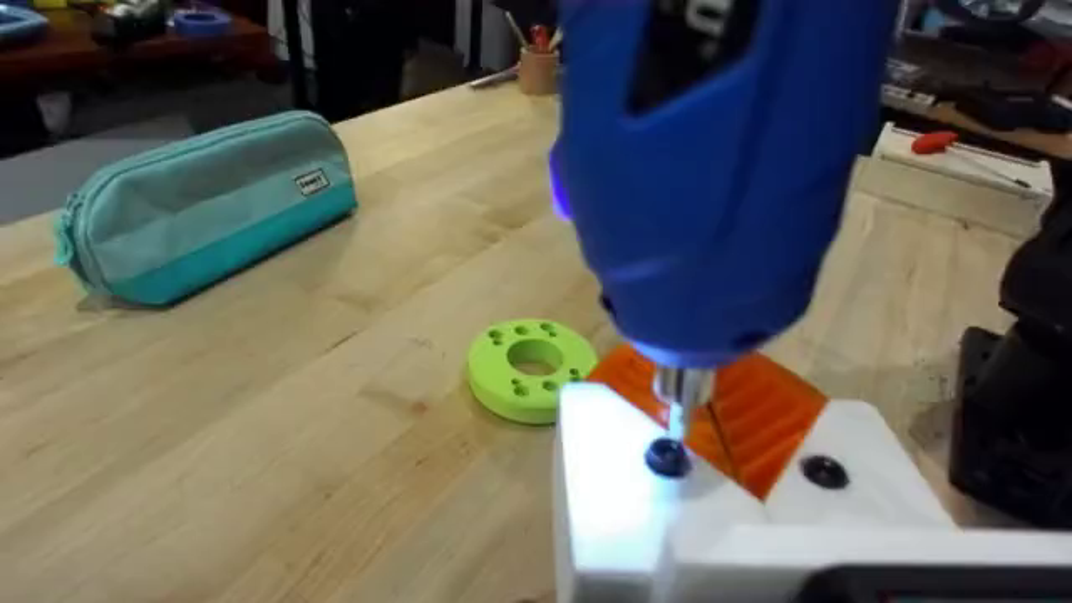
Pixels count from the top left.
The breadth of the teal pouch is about 10 centimetres.
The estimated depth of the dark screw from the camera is 9 centimetres.
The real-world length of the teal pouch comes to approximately 21 centimetres.
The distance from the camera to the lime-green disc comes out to 41 centimetres.
